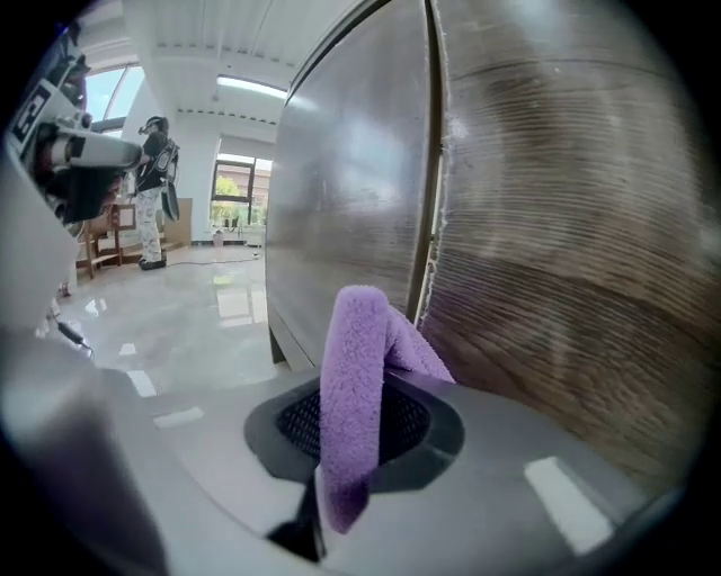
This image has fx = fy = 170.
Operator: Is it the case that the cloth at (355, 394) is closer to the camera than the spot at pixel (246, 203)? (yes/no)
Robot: Yes.
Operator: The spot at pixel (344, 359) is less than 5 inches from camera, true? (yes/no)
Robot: Yes.
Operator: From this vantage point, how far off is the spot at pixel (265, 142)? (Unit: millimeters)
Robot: It's 3148 millimeters away.
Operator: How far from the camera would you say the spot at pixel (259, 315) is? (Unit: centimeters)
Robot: Depth: 68.2 centimeters.
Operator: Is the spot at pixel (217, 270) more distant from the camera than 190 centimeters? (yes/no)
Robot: No.
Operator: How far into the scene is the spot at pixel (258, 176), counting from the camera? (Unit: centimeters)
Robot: Roughly 339.5 centimeters from the viewpoint.
